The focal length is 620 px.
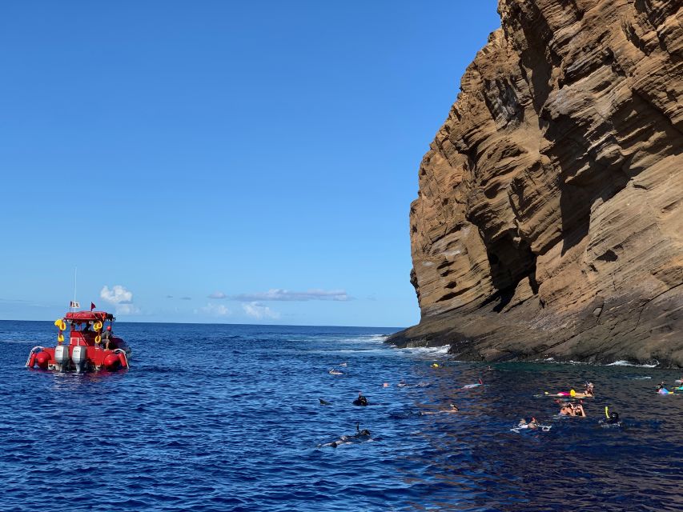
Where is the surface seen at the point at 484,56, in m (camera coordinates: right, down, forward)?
(16.36, -22.93, 70.62)

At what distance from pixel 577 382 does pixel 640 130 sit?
761 inches

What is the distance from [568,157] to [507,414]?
27.9 m

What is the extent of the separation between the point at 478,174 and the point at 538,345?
24.0 metres

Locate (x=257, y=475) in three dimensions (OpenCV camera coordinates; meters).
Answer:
(-2.77, 7.24, 20.27)

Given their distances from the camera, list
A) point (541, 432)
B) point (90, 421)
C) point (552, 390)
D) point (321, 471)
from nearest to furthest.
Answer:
point (321, 471), point (541, 432), point (90, 421), point (552, 390)

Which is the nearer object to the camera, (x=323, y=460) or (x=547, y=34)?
(x=323, y=460)

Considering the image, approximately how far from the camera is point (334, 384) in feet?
152

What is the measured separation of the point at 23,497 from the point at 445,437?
610 inches

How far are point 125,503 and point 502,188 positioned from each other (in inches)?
2039

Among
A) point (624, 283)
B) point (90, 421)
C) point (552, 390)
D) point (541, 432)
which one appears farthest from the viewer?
point (624, 283)

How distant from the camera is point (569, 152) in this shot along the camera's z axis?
50.0 metres

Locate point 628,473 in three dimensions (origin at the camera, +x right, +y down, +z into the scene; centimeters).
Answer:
(882, 669, 1894)

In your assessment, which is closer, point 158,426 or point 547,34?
point 158,426

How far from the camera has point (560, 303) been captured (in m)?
50.9

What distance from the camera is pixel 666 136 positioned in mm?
43469

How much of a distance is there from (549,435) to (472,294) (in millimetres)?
53896

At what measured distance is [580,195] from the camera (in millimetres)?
51250

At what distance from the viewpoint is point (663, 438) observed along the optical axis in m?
23.1

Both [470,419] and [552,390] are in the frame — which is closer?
[470,419]

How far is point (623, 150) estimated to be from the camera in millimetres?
45281

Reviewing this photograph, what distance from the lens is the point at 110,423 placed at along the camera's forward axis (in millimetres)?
29594

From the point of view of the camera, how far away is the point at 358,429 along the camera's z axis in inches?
1060
